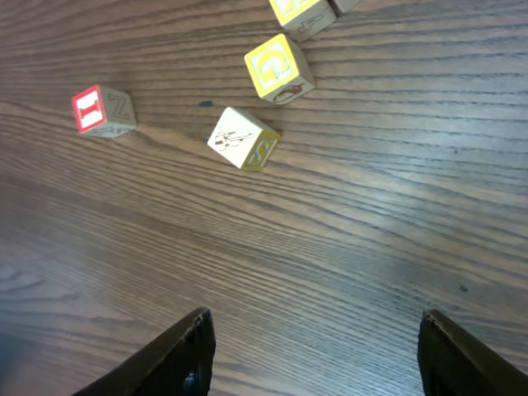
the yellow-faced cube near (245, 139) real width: 4.0 centimetres
